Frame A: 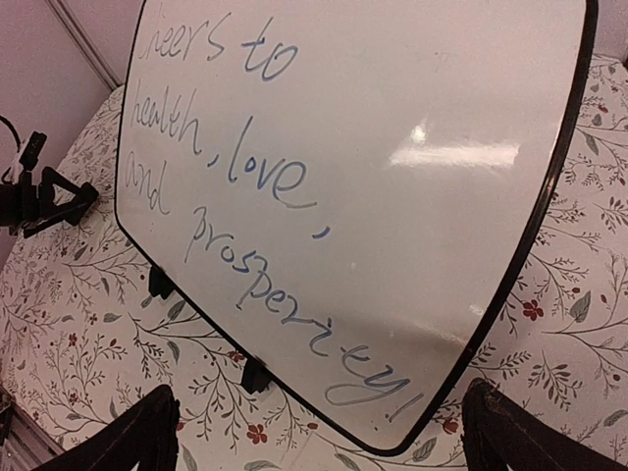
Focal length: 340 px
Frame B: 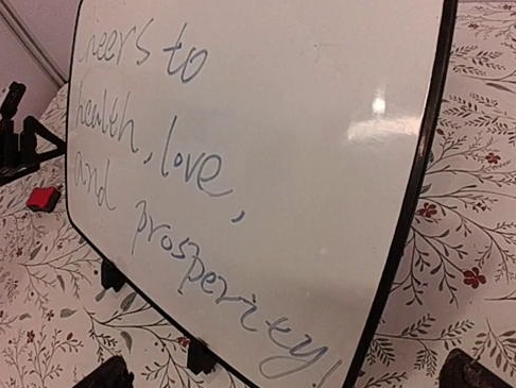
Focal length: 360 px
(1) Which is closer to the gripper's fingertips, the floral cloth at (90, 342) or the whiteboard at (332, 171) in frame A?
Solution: whiteboard
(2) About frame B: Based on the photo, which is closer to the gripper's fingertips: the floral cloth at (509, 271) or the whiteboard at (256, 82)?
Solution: whiteboard
